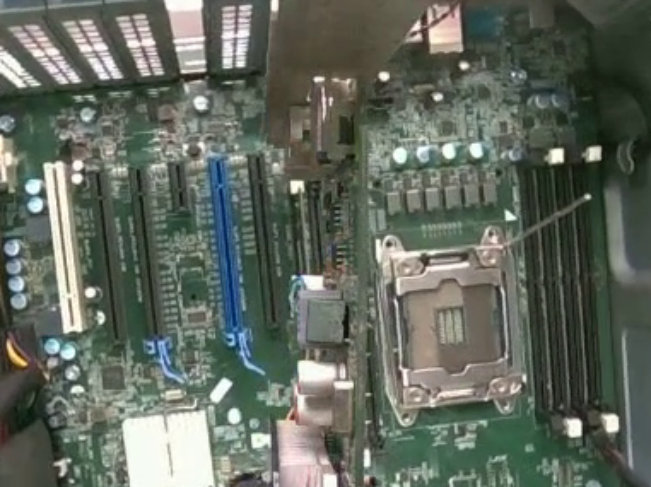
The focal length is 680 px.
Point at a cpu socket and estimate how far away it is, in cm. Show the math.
Position in the image: (450, 313)
Edges: (444, 250), (457, 403)
Size in the image = sqrt((457 - 444)^2 + (403 - 250)^2) = 154 px
Actual size: about 8.2 cm
Depth = focal length * actual size / size in the image = 680 * 8.2 / 154 = 36.2 cm
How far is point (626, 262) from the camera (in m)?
0.35
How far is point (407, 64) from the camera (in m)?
0.35
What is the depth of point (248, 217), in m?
0.35
